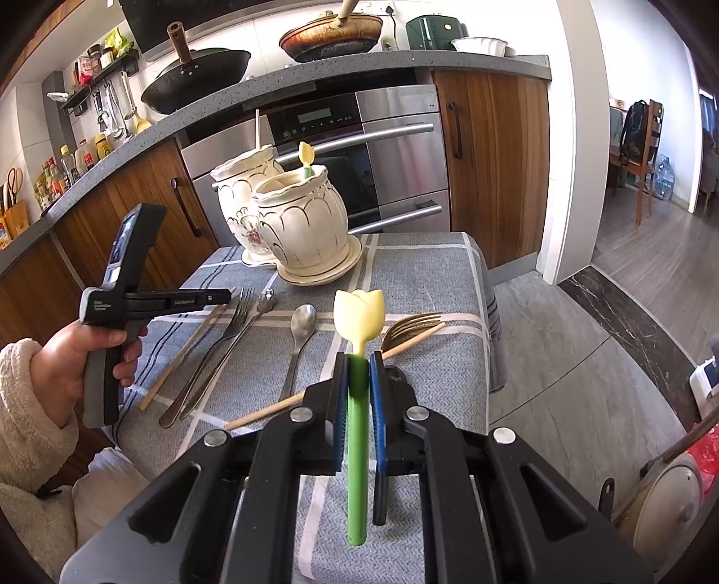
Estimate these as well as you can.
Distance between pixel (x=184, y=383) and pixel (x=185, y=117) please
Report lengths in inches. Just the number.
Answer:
19.1
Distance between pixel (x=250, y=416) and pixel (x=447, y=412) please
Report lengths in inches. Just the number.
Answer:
5.6
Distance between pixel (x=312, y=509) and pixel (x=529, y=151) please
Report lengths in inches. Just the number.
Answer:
37.2
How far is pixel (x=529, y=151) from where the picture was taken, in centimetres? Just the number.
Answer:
63.8
